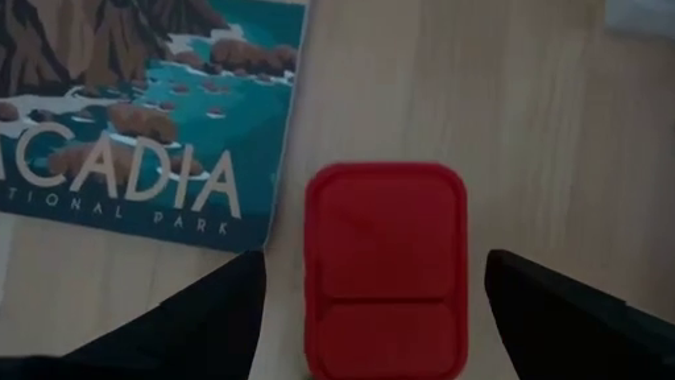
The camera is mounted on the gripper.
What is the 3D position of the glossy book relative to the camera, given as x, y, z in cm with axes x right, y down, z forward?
(-9.5, -4.1, 18.9)
